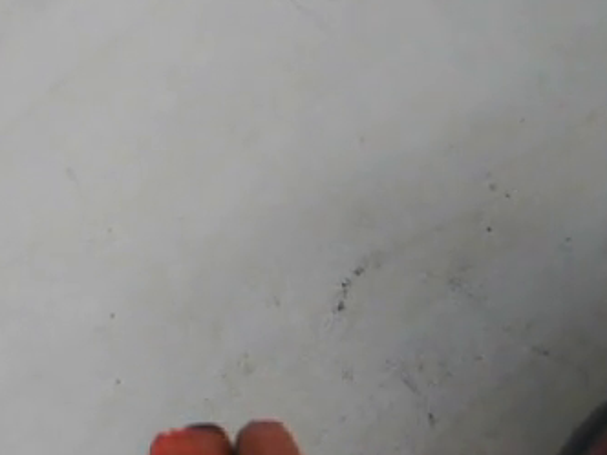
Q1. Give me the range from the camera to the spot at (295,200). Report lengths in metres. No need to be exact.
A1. The camera sees the spot at (295,200) at a depth of 0.23 m.

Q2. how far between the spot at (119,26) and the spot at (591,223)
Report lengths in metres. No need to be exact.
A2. The 3D distance between the spot at (119,26) and the spot at (591,223) comes to 0.13 m.

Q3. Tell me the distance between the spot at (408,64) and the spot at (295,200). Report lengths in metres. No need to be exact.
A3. The distance separating the spot at (408,64) and the spot at (295,200) is roughly 0.05 m.

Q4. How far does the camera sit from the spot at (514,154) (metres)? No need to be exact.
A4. The depth of the spot at (514,154) is 0.25 m.

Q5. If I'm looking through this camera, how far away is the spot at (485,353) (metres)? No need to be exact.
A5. From the viewpoint of this photo, the spot at (485,353) is 0.23 m away.

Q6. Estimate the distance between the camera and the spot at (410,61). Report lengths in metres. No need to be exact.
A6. The picture puts the spot at (410,61) at a depth of 0.25 m.

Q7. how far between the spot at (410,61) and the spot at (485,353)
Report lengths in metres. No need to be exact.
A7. As the crow flies, the spot at (410,61) to the spot at (485,353) is 0.08 m.

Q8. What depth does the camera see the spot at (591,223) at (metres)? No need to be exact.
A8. The spot at (591,223) has a depth from the camera of 0.25 m.

